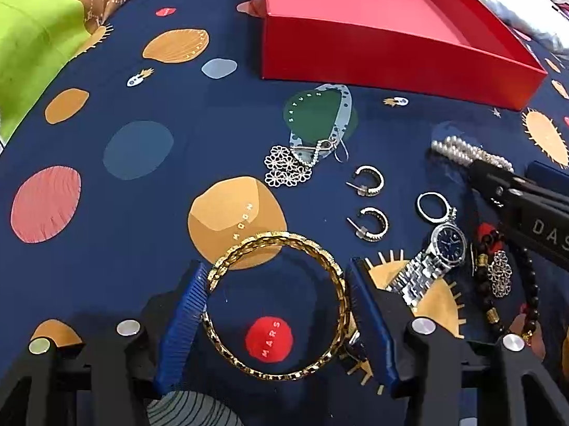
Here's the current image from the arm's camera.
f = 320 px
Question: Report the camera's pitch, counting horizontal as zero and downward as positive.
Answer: Approximately 61°

